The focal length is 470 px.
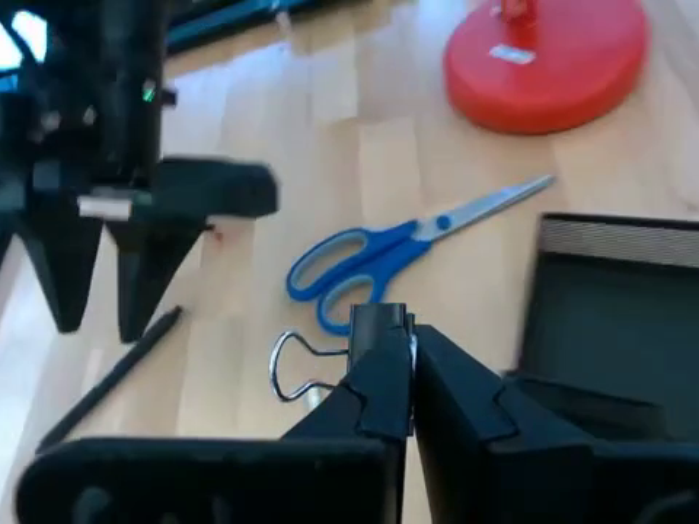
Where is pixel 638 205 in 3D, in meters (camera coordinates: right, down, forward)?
(0.181, -0.035, 0.288)

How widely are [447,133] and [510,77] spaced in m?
0.06

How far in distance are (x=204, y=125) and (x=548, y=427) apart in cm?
48.8

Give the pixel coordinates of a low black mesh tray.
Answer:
(638,315)

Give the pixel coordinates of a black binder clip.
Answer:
[380, 323]

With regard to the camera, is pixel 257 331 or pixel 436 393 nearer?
pixel 436 393

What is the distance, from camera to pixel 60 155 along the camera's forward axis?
212 mm

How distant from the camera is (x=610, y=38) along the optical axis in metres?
0.33

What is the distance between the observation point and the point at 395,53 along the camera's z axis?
44.3cm

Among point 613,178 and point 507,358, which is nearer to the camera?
point 507,358

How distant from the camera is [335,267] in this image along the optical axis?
328 mm

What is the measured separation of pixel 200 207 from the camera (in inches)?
8.72

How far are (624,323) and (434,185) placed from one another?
6.24 inches

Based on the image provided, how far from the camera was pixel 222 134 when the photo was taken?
469 millimetres

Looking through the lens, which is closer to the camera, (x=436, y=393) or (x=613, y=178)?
(x=436, y=393)

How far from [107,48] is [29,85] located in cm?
3.5

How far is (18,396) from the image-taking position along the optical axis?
0.39 metres

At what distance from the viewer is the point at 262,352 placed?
1.076 feet

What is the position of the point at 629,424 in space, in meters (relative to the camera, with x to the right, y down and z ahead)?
(0.138, 0.080, 0.225)
